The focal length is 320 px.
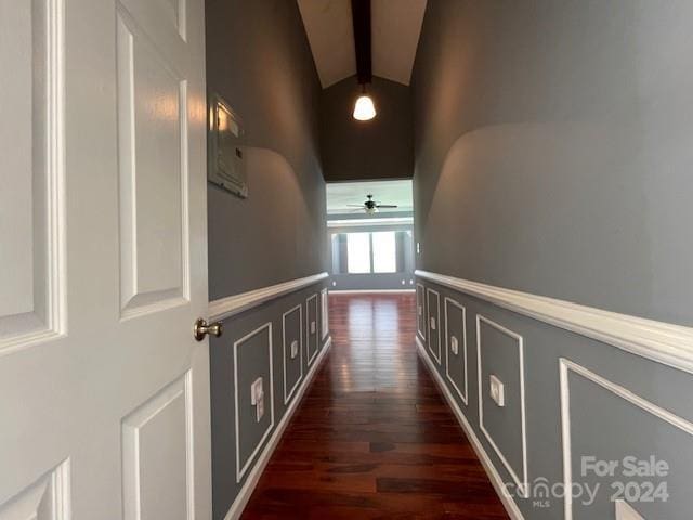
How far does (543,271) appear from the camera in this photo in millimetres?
1065

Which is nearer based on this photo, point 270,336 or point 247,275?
point 247,275

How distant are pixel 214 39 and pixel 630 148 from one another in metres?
1.39

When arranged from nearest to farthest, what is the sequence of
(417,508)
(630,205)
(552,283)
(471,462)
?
(630,205)
(552,283)
(417,508)
(471,462)

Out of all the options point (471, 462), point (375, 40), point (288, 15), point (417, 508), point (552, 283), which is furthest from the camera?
point (375, 40)

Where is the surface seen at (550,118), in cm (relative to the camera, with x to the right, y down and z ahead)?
(63, -44, 100)

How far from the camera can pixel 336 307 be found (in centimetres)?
734

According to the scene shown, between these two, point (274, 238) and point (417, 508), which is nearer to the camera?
point (417, 508)

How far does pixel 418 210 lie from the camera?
3.59 metres

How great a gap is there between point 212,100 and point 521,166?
1.17 meters

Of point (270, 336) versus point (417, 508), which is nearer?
point (417, 508)

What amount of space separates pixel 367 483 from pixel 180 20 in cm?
194

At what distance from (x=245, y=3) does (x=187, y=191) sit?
4.15 feet

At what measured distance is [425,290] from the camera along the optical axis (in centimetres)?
335

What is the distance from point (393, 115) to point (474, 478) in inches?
139

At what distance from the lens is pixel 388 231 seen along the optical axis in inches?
392

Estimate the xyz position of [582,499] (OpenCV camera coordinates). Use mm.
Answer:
(671, 684, 922)

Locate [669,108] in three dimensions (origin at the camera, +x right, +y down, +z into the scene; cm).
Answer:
(62, -29, 62)

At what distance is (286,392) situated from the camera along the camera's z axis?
7.00 feet

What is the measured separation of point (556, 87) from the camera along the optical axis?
971mm

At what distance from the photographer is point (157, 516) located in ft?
2.36

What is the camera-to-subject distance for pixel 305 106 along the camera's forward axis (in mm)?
3021

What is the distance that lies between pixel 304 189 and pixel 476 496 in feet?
7.95
